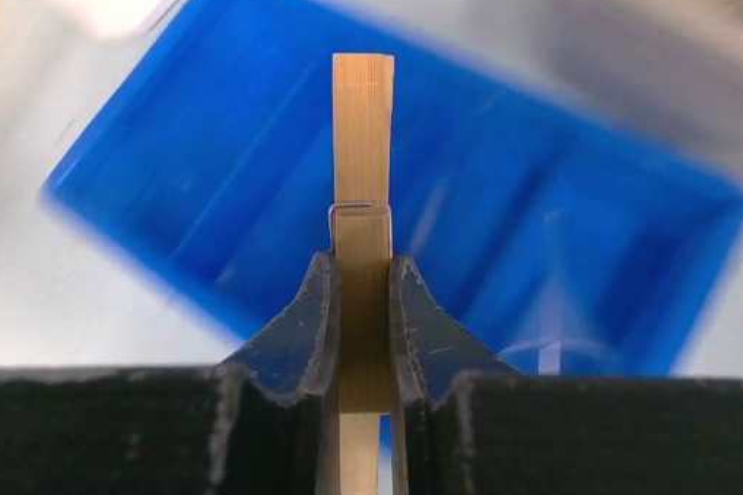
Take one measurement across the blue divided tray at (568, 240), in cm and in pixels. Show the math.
True span ≈ 34.6 cm
Opposite edges: (116, 94), (680, 344)
Apparent span = √((680 - 116)² + (344 - 94)²) = 617 px
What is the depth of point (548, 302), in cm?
34.5
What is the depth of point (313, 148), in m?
0.412
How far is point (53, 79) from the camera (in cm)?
48.2
